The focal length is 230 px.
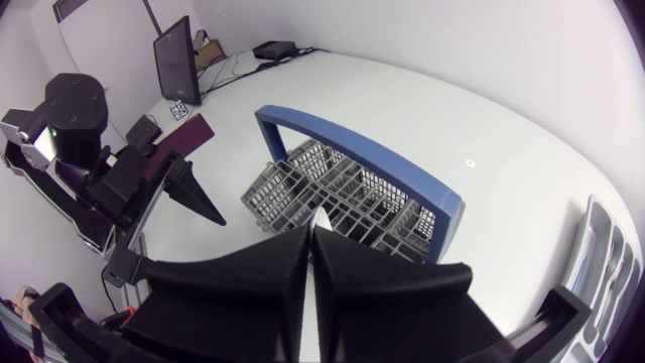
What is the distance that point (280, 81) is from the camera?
2.569 feet

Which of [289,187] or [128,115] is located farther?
[128,115]

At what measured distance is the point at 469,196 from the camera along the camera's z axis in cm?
31.8

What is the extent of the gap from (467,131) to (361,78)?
368 millimetres

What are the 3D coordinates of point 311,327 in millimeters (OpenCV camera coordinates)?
(-2, 209, 253)

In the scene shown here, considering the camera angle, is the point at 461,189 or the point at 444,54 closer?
the point at 461,189

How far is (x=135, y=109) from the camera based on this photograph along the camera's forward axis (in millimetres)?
1654

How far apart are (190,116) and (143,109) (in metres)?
1.51

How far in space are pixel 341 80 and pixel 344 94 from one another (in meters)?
0.10

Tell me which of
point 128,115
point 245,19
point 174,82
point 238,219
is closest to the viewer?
point 238,219

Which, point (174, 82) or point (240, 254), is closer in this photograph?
point (240, 254)

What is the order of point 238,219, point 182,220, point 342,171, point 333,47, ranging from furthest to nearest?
point 333,47 → point 182,220 → point 238,219 → point 342,171

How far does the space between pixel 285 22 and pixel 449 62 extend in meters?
0.81

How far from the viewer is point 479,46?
401mm

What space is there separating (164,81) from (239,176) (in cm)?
102.1

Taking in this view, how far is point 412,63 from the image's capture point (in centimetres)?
61.5

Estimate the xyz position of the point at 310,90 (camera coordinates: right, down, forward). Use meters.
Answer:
(-0.007, -0.243, 0.671)

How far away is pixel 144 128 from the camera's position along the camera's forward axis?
0.86 meters

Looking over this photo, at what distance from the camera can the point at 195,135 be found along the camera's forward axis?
676mm

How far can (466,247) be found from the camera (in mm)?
267

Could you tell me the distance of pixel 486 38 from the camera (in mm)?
369

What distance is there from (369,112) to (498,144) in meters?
0.31

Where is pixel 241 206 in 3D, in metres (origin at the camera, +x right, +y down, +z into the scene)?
(-0.140, 0.071, 0.429)
